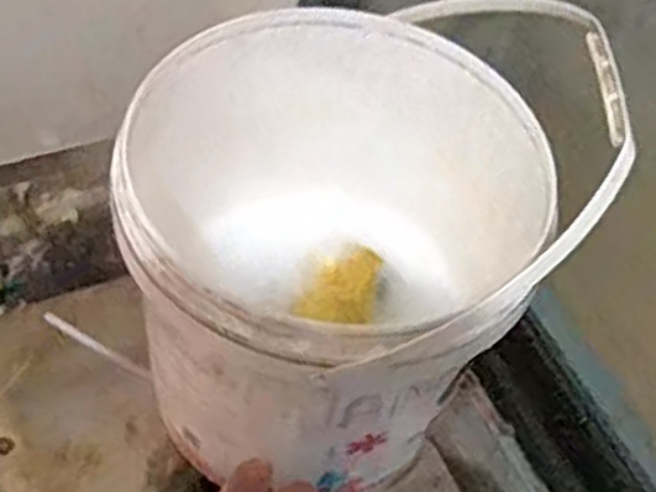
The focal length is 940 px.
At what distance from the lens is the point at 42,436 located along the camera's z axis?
0.84 meters

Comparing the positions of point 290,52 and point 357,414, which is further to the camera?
point 290,52

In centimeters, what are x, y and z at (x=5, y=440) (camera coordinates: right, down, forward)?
(-28.3, 17.0, 82.6)

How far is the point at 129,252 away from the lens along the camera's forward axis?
62.5 centimetres

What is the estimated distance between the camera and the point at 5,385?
86.4 centimetres

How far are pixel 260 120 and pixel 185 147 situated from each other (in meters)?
0.07

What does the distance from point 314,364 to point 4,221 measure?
2.864 ft

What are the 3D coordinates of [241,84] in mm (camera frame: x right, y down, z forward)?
(-73, -135, 784)

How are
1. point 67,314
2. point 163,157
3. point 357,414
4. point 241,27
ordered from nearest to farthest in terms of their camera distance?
point 357,414
point 241,27
point 163,157
point 67,314

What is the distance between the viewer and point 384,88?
2.593ft

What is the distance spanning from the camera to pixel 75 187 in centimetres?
133.7

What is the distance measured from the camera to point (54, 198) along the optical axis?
4.367 ft

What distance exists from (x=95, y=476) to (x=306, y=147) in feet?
1.14

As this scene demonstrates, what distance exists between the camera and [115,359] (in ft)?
2.94

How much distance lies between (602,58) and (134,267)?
0.34m

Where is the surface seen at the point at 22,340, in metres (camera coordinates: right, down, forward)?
(-0.289, 0.089, 0.891)

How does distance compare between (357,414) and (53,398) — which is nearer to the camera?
(357,414)

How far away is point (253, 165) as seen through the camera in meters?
0.84

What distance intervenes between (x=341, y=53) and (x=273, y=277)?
0.763ft

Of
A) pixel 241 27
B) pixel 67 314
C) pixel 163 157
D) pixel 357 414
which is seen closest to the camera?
pixel 357 414

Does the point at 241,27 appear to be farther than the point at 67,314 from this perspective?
No

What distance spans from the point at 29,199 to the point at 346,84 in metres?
0.68

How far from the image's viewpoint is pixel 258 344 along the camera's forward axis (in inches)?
22.66
